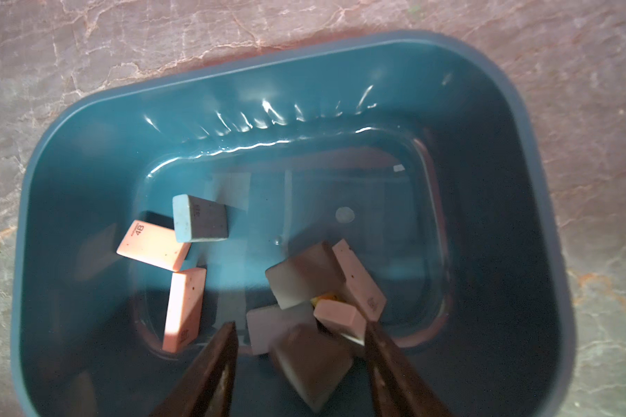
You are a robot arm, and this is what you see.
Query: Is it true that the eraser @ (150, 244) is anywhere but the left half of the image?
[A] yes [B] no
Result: B
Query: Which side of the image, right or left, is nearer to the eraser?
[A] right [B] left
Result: B
